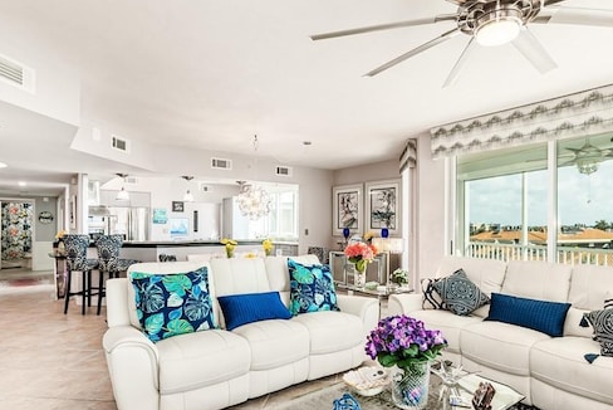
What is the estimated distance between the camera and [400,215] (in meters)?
6.92

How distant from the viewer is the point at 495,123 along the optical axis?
14.1 feet

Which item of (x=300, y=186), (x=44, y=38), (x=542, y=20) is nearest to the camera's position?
(x=542, y=20)

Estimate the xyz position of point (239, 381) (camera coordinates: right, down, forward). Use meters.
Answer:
(-0.46, 1.22, 2.52)

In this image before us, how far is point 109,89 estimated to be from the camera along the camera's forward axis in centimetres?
377

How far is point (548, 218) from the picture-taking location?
4002mm

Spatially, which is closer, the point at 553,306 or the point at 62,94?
the point at 553,306

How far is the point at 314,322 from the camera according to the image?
3.00m

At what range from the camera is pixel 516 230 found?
14.3 ft

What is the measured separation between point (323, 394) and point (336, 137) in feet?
13.5

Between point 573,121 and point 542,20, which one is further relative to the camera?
point 573,121

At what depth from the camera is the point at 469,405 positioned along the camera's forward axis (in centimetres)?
181

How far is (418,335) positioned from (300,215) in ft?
20.2

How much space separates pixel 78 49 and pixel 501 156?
4424 millimetres

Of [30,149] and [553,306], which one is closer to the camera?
[553,306]

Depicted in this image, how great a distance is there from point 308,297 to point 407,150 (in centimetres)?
315

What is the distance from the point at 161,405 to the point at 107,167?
15.5 feet

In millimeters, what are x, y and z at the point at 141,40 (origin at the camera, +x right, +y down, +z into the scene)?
(-1151, -1145, 2768)

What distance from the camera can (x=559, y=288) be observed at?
9.49 feet

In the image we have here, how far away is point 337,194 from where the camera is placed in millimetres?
8180

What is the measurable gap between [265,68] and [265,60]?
147mm

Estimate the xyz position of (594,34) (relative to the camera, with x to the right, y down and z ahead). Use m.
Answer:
(2.01, -1.18, 2.54)

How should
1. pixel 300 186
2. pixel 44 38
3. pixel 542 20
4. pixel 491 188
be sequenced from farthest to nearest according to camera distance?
1. pixel 300 186
2. pixel 491 188
3. pixel 44 38
4. pixel 542 20
